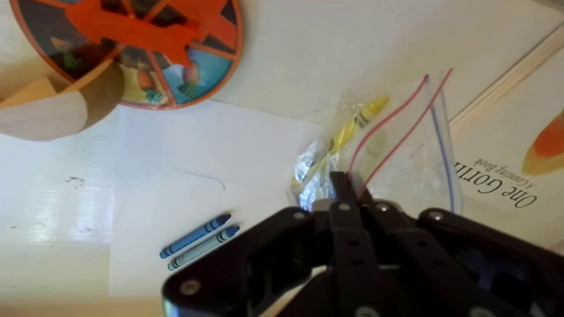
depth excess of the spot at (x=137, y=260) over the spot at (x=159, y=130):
10.5 centimeters.
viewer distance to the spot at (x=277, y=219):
11.8 centimeters.
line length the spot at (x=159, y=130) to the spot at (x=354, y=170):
12.0 centimeters.
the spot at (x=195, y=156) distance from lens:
21.9 centimeters.
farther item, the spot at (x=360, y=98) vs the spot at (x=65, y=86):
The spot at (x=360, y=98).
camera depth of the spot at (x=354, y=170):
16.9 centimeters.
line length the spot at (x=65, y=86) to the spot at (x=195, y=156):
8.4 centimeters.
